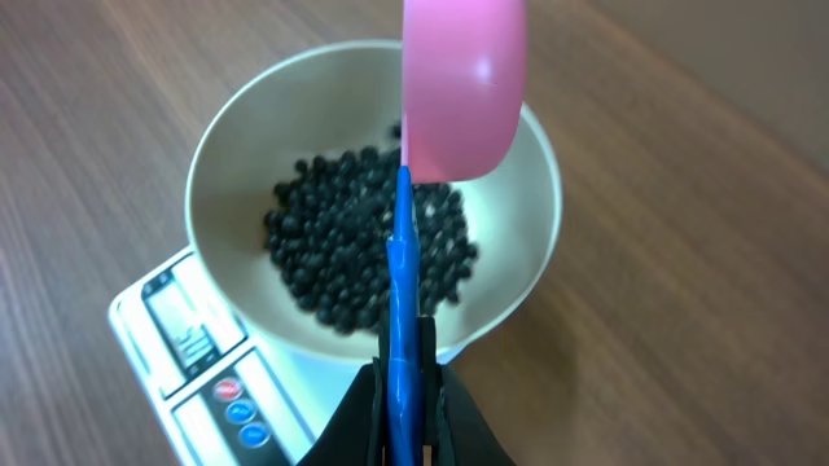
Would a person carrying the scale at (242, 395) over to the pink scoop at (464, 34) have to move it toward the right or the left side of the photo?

Right.

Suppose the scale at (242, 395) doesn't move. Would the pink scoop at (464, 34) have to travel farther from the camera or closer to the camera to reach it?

Farther.

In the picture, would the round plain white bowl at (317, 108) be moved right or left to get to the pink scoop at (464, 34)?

Right.

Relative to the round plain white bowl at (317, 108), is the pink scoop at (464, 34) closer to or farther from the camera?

Closer.

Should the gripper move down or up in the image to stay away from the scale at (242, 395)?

Up.

